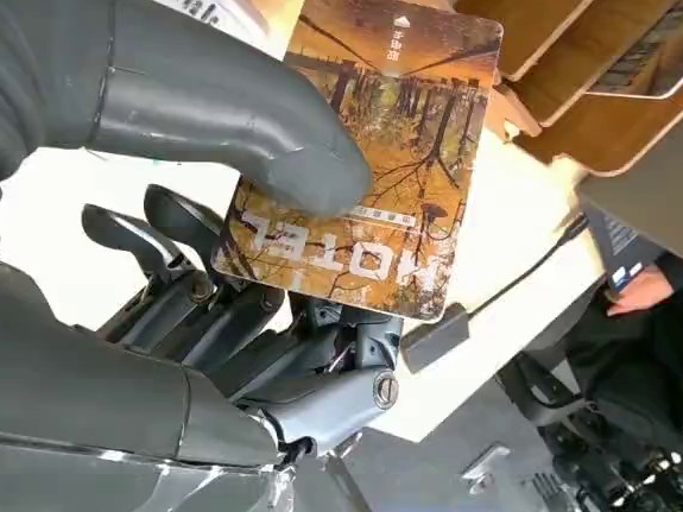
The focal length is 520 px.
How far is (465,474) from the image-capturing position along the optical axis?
11.014 feet

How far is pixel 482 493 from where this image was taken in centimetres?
377.6

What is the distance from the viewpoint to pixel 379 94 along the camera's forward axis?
0.408 feet

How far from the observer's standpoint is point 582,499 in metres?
1.766

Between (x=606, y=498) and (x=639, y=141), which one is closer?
(x=639, y=141)

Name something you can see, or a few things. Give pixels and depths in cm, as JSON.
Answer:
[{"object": "card", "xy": [383, 145], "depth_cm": 12.1}]

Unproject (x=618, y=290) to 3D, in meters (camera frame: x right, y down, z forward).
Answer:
(0.331, 0.041, 0.604)

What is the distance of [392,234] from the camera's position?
0.117 m

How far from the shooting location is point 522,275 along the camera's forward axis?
47.8 centimetres

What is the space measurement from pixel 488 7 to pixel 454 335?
1.064 feet

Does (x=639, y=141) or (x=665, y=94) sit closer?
(x=665, y=94)

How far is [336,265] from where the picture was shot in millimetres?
117

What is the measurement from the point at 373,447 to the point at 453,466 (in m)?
0.889

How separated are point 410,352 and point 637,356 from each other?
2.051 feet

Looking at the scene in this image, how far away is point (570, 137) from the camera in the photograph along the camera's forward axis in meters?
0.210

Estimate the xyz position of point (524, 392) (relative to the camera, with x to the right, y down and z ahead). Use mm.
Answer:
(359, 268, 991)

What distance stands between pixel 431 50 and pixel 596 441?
2.114 metres

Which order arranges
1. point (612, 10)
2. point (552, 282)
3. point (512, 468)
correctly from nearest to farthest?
point (612, 10)
point (552, 282)
point (512, 468)
